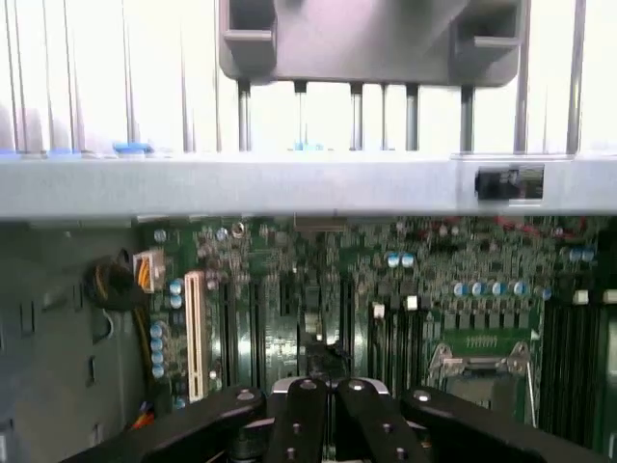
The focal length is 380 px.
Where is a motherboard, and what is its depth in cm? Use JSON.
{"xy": [406, 303], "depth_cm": 24.7}
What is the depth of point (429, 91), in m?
0.271
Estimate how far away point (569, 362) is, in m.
0.267
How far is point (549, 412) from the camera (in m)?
0.270
